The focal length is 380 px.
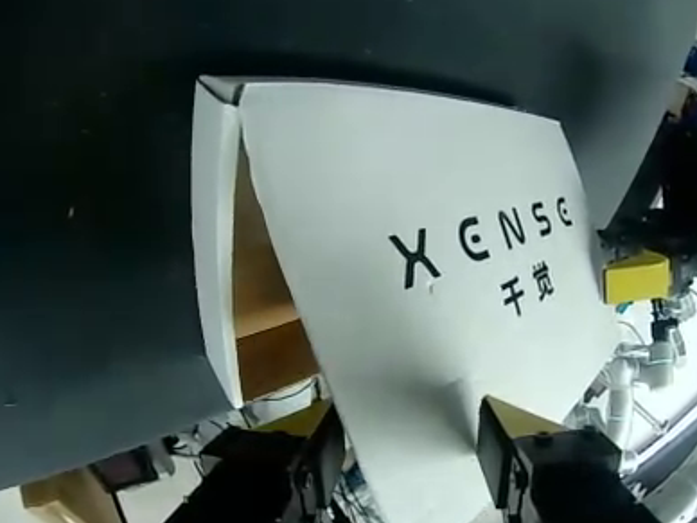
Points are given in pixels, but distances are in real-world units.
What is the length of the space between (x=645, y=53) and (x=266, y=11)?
0.420 meters

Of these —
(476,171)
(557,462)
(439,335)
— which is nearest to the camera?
(557,462)

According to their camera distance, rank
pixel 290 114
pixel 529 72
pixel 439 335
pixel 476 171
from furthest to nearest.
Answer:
pixel 529 72, pixel 476 171, pixel 439 335, pixel 290 114

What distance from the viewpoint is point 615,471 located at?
0.187 ft

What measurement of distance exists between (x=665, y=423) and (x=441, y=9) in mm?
2168

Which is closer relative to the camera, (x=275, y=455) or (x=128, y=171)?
(x=275, y=455)

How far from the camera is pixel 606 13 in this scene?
20.3 cm

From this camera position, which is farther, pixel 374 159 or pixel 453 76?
pixel 453 76

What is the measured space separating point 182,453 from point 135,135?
1195 mm

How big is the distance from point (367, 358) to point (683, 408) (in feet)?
15.737

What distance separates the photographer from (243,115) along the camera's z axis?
91mm

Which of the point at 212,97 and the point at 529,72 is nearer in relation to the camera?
the point at 212,97

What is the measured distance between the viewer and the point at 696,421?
2.618m

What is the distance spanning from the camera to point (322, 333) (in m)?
0.099

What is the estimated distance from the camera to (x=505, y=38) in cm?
17.5

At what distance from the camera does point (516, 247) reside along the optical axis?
0.156 metres

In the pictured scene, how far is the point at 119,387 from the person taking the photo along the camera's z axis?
0.166 meters

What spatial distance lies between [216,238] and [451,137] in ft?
0.308

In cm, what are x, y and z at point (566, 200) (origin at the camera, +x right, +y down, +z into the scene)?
(12.8, -3.8, 19.6)

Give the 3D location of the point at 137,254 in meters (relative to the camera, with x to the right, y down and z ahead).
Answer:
(-0.087, -0.003, 0.138)

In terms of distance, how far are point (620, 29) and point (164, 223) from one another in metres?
0.378

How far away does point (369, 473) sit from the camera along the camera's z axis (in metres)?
0.100

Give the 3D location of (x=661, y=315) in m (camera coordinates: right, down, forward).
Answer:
(1.155, 0.201, 1.046)
